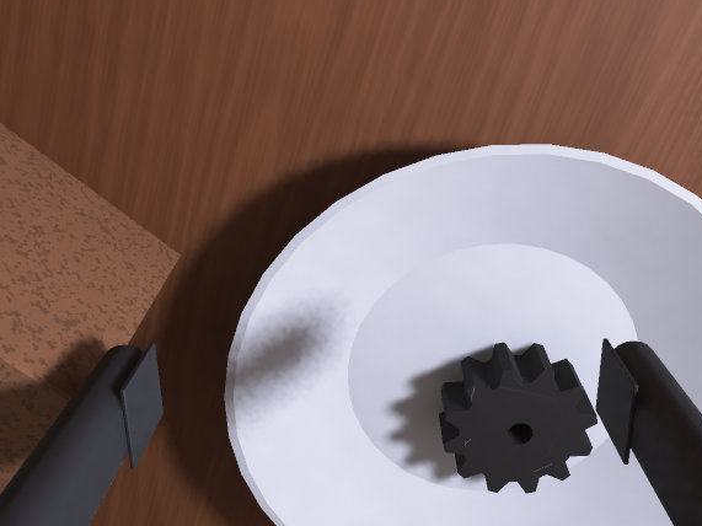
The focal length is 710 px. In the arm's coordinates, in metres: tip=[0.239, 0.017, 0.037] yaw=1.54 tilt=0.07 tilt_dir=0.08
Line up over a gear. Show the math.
Gear: at (508, 403)
Spot straight below the gripper: (377, 260)
Offset right in the image ≈ 0.046 m
Offset up in the image ≈ -0.050 m
Image right, in the arm's axes = (cos(yaw), sin(yaw)) = (cos(1.54), sin(1.54)) = (0.031, 1.000)
Image up, in the arm's axes = (-sin(yaw), cos(yaw)) = (-1.000, 0.031)
Move = offset right × image right + offset up × image up = 0.046 × (0.031, 1.000) + (-0.050) × (-1.000, 0.031) = (0.051, 0.044) m
New position = tip + move = (0.239, 0.017) + (0.051, 0.044) = (0.290, 0.061) m
Length of the move = √(0.051² + 0.044²) = 0.067 m
Lined up already (within 0.02 m)? 0.067 ≥ 0.02, so no
